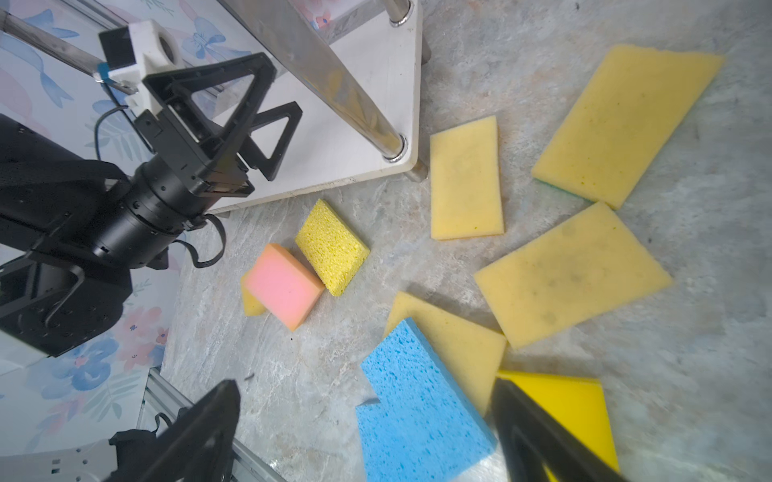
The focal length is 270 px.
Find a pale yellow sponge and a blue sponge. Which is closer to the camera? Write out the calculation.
Pale yellow sponge: at (336, 252), depth ≈ 37.4 cm
Blue sponge: at (424, 432), depth ≈ 24.6 cm
Compare the depths: 24.6 < 37.4
Closer to the camera: blue sponge
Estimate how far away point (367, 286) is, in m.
0.35
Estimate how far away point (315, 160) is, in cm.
35.9
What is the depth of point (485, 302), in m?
0.27
